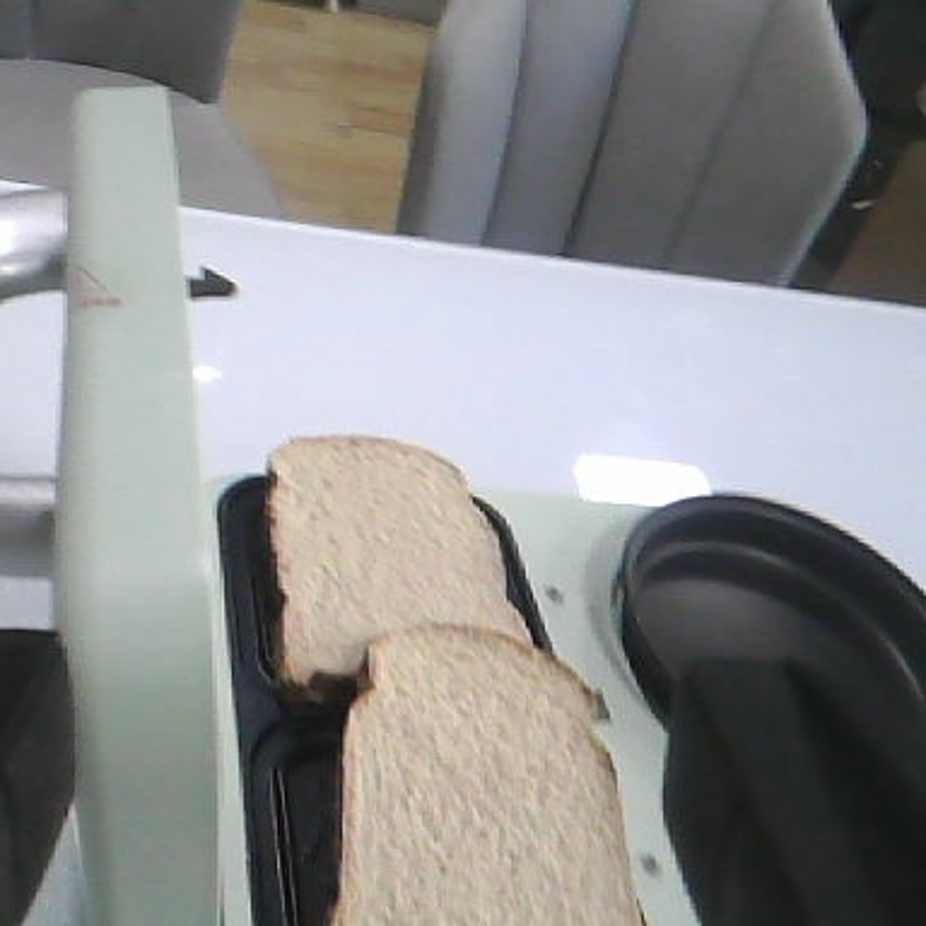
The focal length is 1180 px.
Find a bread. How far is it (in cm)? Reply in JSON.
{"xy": [485, 905], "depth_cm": 38.8}
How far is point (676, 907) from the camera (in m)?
0.423
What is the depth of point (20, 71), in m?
1.544
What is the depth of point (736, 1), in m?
1.267
